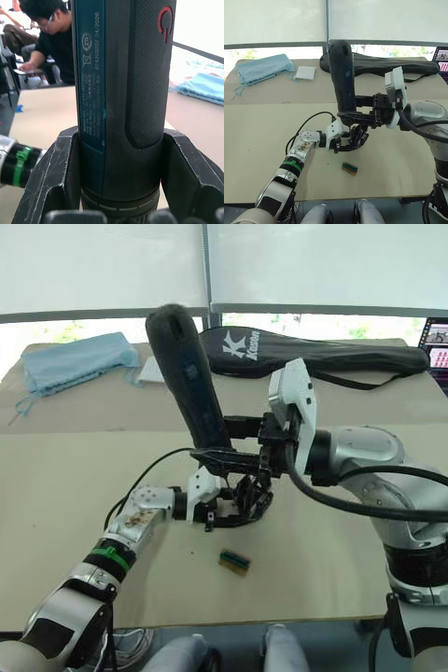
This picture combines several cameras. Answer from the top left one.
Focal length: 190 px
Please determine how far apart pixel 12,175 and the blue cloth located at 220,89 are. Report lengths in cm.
~64.7 cm.
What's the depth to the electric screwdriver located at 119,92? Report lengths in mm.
~63 mm.
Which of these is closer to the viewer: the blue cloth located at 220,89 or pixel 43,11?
The blue cloth located at 220,89.
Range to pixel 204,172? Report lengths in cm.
~6.1 cm.
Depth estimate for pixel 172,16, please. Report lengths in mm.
~62 mm.
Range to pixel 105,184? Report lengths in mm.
~76 mm.
